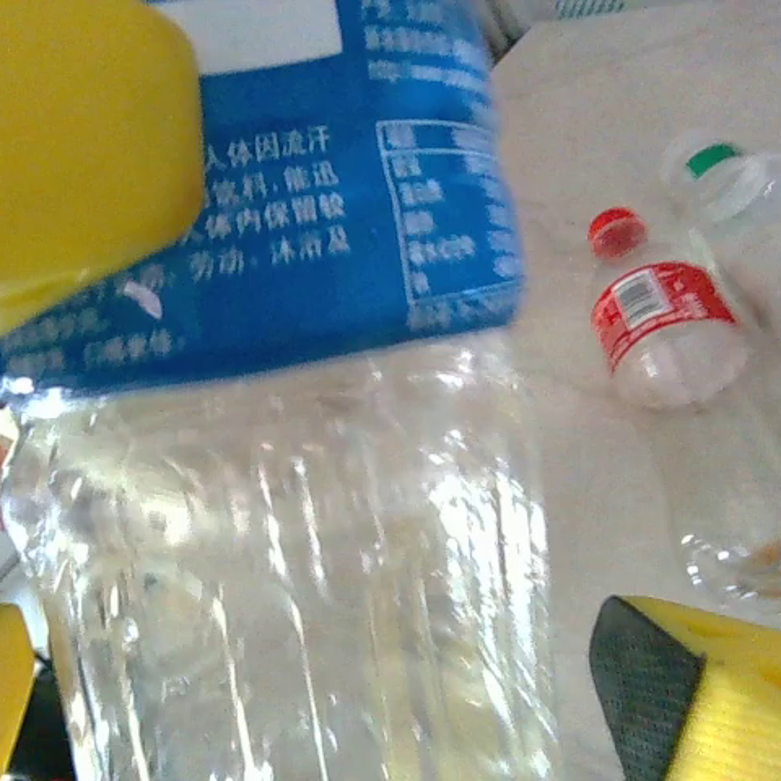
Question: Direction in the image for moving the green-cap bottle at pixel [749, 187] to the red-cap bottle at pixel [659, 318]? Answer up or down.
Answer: down

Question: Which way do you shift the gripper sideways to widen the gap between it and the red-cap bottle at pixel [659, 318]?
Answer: left

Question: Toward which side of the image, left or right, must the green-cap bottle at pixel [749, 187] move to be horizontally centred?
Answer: left

